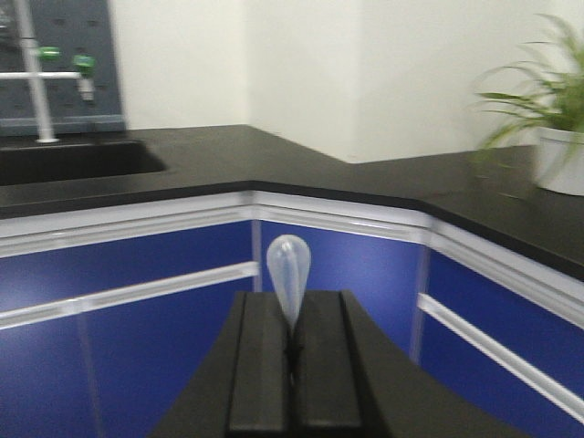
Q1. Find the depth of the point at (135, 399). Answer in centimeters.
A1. 100.6 centimeters.

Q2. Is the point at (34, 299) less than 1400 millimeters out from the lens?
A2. Yes.

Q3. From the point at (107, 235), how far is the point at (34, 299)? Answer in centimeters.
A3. 17.6 centimeters.

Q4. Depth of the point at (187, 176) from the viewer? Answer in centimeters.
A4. 99.7 centimeters.

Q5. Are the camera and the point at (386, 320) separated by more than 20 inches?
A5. Yes.

